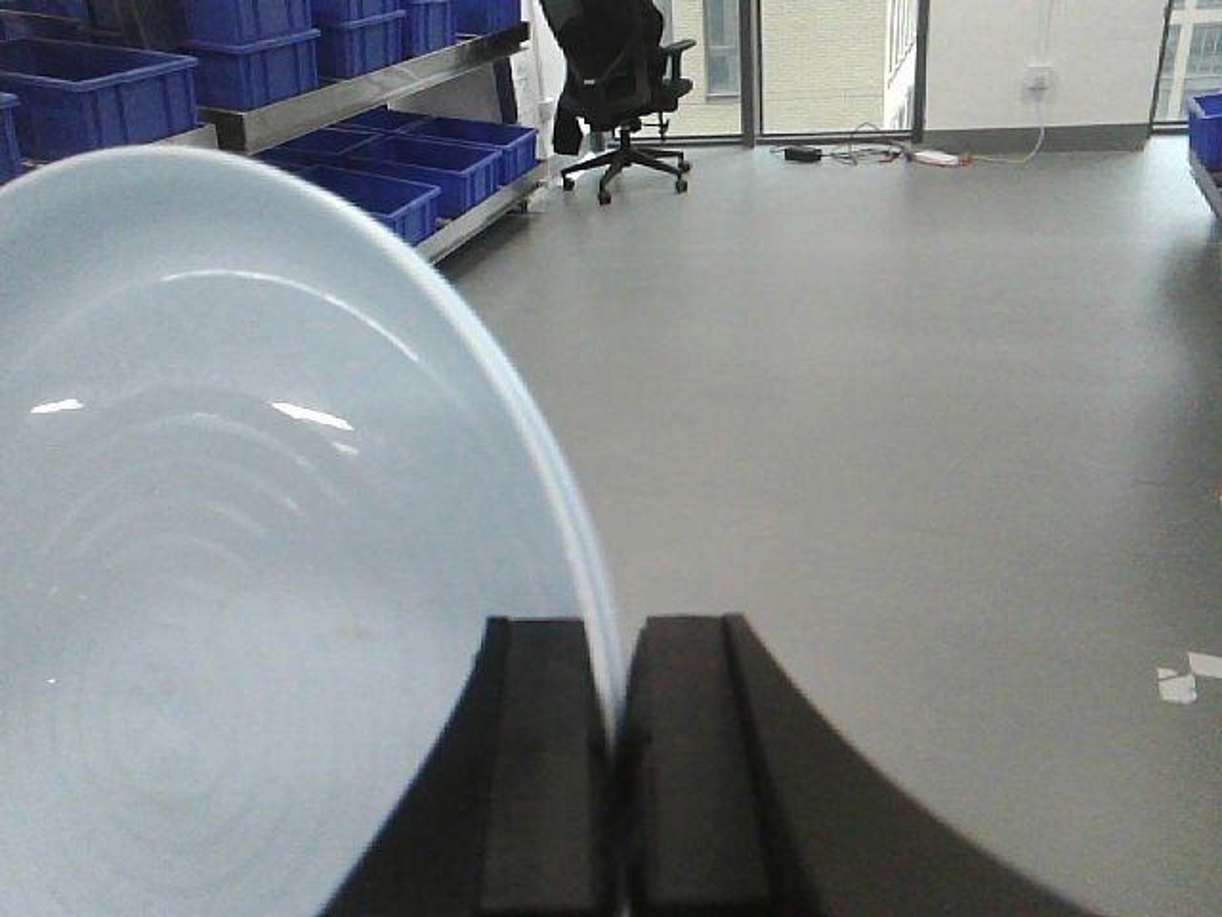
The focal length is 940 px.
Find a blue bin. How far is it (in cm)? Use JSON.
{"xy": [461, 170], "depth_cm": 332.5}
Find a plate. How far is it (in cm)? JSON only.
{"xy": [281, 472], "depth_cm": 19.2}
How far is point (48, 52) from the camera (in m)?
2.137
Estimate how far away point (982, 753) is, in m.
1.331
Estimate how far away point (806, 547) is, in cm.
179.0
